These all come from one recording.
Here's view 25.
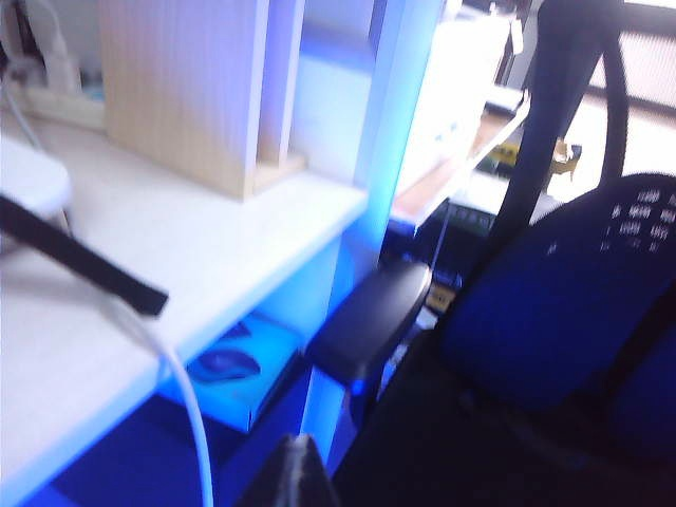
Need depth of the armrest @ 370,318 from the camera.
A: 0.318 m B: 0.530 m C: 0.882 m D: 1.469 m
B

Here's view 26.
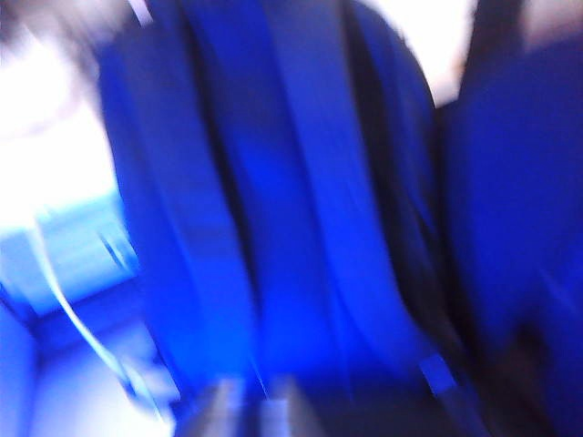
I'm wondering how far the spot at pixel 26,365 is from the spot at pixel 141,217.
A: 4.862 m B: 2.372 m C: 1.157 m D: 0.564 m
C

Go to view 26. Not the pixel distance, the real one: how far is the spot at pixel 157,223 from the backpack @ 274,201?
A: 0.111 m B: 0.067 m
A

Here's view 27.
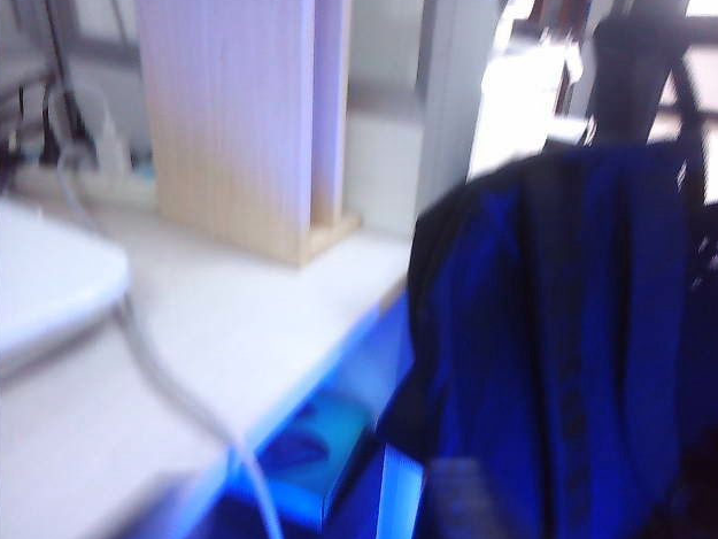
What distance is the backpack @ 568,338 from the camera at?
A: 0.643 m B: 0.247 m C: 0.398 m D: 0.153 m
C

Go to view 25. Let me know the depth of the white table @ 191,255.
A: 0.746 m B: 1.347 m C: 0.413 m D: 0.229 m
C

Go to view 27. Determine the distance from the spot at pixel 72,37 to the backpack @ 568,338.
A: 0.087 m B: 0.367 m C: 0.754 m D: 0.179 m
C

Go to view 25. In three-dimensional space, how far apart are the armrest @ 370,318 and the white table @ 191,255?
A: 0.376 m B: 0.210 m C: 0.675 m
B

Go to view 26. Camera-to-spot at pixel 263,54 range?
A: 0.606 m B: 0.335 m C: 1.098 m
B

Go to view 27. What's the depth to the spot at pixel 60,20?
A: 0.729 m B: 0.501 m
A

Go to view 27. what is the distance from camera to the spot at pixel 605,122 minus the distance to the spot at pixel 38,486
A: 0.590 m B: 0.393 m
B

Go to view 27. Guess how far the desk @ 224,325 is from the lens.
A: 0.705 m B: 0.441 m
B

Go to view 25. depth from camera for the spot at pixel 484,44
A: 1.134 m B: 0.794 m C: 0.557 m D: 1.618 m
B

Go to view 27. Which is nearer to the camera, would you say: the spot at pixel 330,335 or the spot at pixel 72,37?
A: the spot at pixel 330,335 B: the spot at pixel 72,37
A

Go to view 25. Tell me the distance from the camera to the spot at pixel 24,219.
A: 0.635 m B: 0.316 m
B

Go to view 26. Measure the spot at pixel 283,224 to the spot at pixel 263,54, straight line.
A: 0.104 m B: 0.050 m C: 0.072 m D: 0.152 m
D

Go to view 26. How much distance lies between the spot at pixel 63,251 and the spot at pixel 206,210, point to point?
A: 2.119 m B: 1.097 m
B

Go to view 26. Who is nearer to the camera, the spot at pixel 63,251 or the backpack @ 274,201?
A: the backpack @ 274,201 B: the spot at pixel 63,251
A

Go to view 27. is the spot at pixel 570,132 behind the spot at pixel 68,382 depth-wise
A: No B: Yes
B

